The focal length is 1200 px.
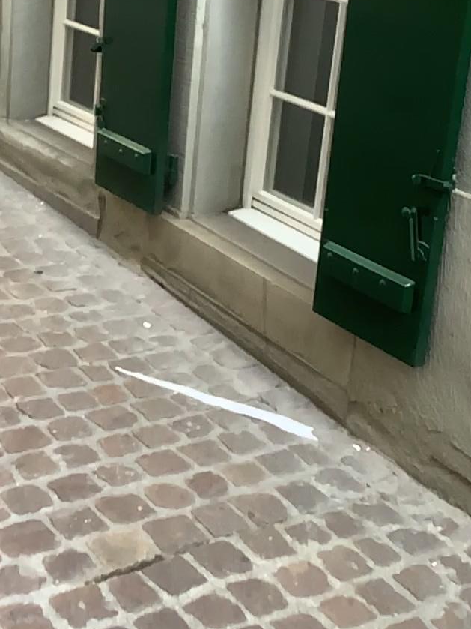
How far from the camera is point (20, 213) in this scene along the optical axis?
3837 millimetres

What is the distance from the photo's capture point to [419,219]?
242 centimetres

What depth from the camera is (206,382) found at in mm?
2908

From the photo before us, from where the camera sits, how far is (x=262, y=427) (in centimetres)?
273

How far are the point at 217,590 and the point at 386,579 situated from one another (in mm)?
325

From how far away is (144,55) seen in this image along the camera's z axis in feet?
11.1

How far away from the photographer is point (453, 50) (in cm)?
228

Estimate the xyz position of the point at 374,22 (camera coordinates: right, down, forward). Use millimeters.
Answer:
(288, -601, 2439)

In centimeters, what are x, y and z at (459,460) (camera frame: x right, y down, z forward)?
(46, 30, 250)

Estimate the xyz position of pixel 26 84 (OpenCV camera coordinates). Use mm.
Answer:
(-742, -815, 4222)

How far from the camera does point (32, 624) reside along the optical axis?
2003 mm

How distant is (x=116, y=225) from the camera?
3.64 metres

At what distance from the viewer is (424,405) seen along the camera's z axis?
8.33 feet
